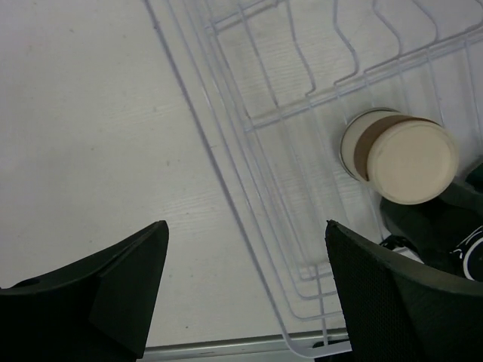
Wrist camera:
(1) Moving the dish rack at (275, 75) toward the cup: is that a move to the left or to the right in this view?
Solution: right
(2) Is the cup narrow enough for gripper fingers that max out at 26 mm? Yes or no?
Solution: no
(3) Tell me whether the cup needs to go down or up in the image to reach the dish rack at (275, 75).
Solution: up
